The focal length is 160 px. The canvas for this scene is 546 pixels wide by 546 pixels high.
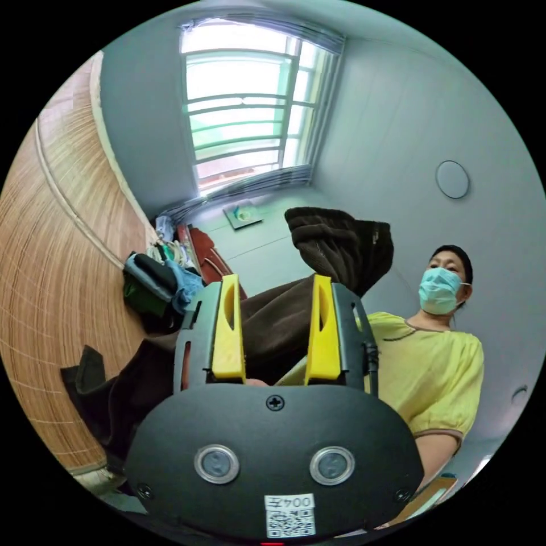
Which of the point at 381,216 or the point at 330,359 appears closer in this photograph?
the point at 330,359

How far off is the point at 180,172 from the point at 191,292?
166.7cm

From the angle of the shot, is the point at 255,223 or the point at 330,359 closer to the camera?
the point at 330,359

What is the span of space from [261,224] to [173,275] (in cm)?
155.9

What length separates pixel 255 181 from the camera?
83.79 inches

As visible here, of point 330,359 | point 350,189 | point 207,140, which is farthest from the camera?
point 350,189

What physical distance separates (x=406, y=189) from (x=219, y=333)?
2098 millimetres

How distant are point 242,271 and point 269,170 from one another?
5.675 feet

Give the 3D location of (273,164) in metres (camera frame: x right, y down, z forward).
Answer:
(-0.019, -1.820, 2.183)

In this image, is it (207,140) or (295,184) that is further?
(295,184)

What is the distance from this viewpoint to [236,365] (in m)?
0.063

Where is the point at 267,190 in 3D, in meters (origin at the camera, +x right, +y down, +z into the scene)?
(-0.112, -1.418, 2.380)

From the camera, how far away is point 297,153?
221.8 cm

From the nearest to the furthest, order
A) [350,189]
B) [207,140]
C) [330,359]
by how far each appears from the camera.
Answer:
[330,359]
[207,140]
[350,189]

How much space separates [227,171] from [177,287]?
6.564ft

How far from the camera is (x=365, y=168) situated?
5.145 feet

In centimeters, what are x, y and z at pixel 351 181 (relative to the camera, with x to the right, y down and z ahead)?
(108.9, -136.5, 186.1)

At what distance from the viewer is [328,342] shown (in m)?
0.072

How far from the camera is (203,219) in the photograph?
2069 mm

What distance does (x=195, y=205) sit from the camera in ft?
6.325

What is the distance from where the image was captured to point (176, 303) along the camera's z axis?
2.457 ft

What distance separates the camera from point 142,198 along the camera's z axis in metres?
1.422

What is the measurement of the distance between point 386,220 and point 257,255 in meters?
1.663
